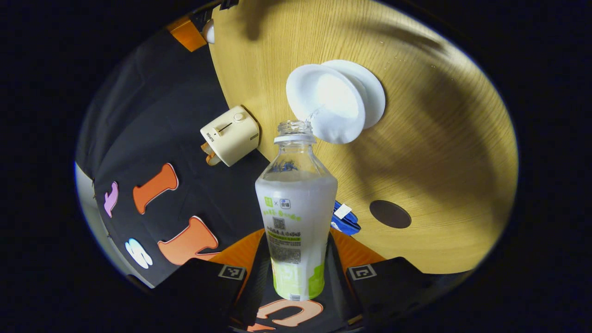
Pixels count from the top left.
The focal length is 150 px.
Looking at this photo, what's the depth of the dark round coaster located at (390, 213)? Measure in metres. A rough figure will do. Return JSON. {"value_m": 0.24}
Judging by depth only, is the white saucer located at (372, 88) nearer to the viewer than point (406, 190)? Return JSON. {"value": true}
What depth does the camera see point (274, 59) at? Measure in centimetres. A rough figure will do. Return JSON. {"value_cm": 17}
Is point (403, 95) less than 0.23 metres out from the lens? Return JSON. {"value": true}
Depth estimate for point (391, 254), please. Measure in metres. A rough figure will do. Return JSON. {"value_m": 0.37}
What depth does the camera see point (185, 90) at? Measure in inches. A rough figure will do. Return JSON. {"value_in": 21}
